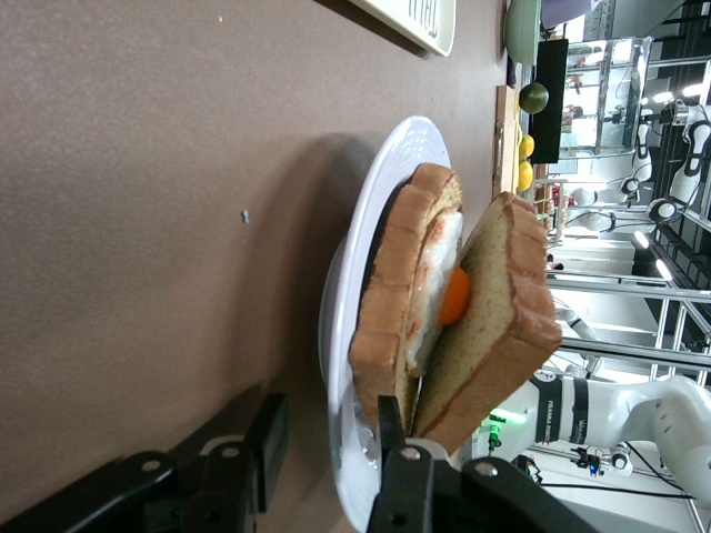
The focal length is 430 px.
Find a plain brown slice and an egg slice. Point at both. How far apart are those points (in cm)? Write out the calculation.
Plain brown slice: at (487, 354), depth ≈ 17.4 cm
Egg slice: at (440, 250), depth ≈ 20.2 cm
Gap in the image plane ≈ 4.6 cm
Depth gap = 20.2 − 17.4 = 2.8 cm
Distance = √(gap in the image plane² + depth gap²) = √(4.6² + 2.8²) = 5.4 cm
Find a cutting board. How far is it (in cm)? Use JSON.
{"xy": [507, 133], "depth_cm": 83.5}
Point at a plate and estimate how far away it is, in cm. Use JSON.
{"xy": [416, 143], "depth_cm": 21.9}
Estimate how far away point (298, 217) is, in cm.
18.2
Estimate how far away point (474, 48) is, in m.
0.538
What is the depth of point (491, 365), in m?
0.174
